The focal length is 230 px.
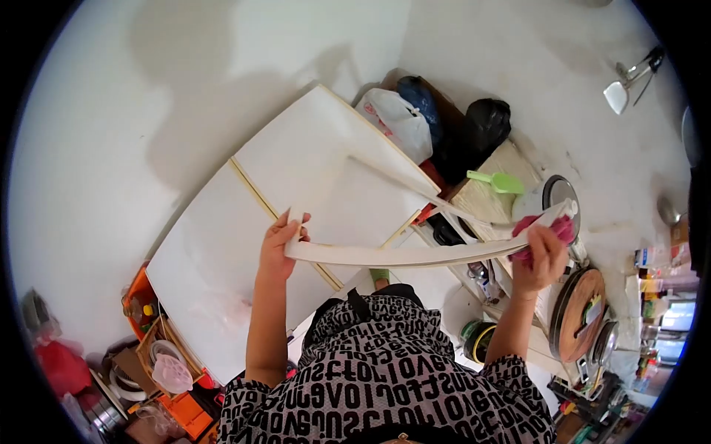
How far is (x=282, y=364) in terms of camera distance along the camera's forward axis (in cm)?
32.0

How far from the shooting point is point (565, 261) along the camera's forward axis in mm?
222

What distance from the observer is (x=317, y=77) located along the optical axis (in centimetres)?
68.7

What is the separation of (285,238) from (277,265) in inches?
1.99

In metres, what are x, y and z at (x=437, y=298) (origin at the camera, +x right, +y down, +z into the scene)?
(0.486, 0.477, 1.253)

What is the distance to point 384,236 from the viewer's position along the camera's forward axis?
0.603 m

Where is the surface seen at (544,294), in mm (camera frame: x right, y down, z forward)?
(788, 317, 677)

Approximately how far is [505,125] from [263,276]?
912 mm

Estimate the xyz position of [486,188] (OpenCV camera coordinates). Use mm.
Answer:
(473, -111, 736)

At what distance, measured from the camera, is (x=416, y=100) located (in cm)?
89.1

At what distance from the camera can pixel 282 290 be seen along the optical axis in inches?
14.90

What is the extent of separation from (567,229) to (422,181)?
16.47 inches

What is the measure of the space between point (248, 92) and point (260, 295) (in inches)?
23.65

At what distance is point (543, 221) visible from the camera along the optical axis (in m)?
0.240

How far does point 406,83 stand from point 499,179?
598mm

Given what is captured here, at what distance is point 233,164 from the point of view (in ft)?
2.023

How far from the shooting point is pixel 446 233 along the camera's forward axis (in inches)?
45.14
